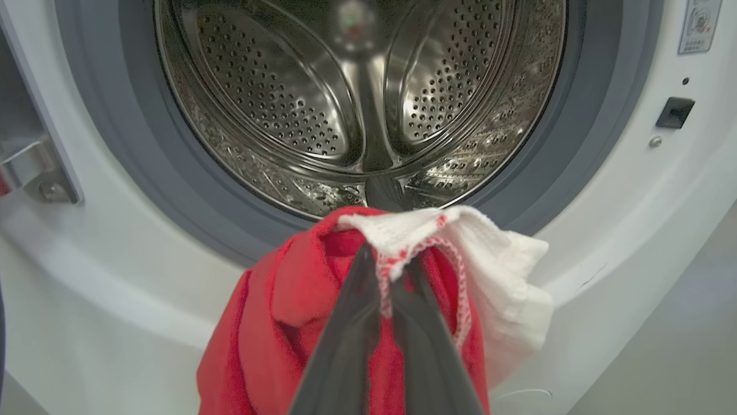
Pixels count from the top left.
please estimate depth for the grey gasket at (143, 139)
18.7 centimeters
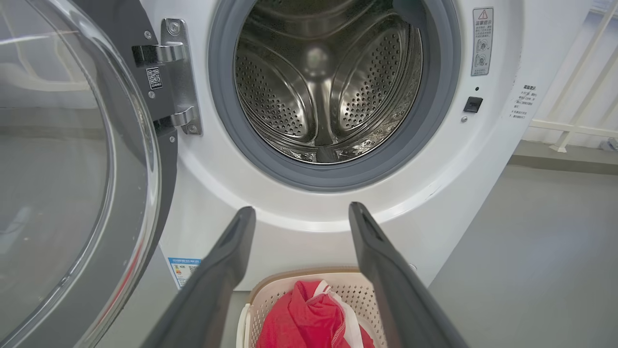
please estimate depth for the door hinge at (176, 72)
27.3 centimeters
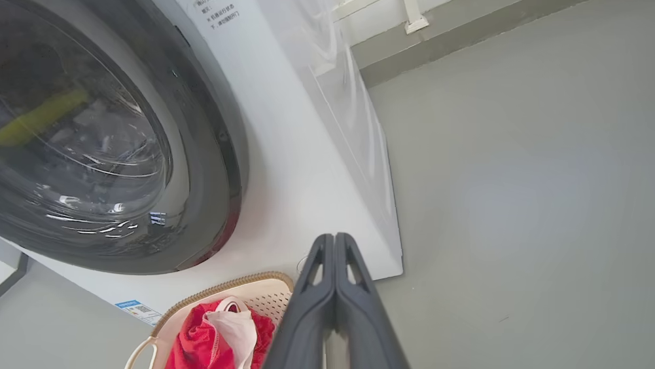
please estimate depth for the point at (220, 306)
48.2 centimeters
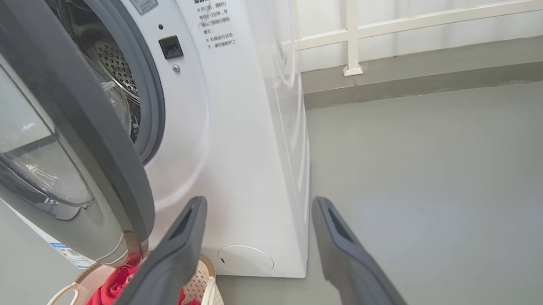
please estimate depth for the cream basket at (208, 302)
35.5 centimeters
